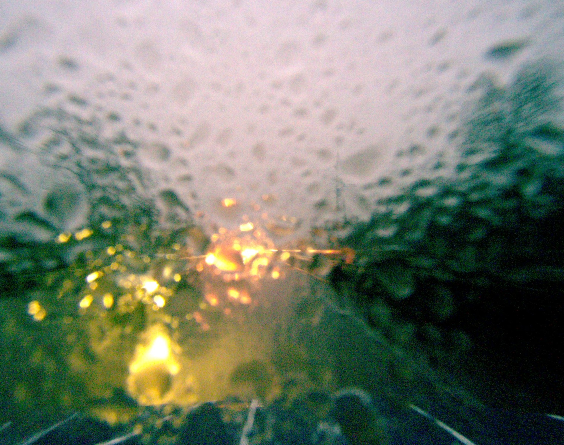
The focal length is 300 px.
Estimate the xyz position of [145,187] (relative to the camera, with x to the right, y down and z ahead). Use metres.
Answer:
(-19.23, -4.85, 40.27)

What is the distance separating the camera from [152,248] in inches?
2682

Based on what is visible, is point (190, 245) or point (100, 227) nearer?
point (100, 227)

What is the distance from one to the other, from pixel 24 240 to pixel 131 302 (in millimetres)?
44569

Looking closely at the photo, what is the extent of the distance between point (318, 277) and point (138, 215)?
113 feet

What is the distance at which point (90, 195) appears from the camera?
37589 mm

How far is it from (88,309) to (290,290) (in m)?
6.77

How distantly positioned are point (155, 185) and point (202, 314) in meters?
37.9

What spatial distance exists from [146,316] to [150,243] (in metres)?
67.3

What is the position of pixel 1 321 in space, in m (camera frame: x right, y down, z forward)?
(-7.40, 2.57, 6.88)

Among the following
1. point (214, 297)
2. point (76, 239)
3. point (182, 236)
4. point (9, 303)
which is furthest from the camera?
point (182, 236)

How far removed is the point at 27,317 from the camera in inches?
286

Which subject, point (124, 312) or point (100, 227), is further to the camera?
point (100, 227)

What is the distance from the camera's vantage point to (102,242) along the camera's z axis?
1533 inches

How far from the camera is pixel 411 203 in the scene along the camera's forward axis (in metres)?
70.0

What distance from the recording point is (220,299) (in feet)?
21.1

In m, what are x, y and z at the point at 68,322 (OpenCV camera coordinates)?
(-5.33, 2.48, 6.67)

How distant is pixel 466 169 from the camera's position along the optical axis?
41.6 m

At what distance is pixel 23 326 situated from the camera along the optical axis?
20.7 feet

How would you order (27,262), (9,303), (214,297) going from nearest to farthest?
(214,297)
(9,303)
(27,262)

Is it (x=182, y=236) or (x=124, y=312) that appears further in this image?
(x=182, y=236)

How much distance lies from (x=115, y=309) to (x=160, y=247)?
215 ft

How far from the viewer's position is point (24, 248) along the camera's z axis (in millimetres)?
37260
